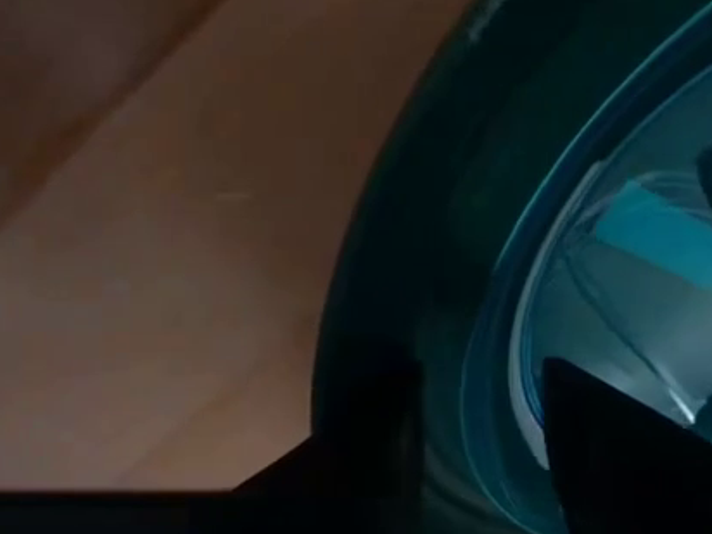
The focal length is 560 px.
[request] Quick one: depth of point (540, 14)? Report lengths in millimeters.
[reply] around 81 mm
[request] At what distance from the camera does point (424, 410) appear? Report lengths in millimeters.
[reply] around 107 mm
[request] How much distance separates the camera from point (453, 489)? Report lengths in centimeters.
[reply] around 11.8 cm
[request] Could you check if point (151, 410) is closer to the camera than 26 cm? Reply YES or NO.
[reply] YES
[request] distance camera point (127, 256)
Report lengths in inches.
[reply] around 4.1 in
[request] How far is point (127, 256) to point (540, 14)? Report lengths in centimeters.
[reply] around 7.9 cm
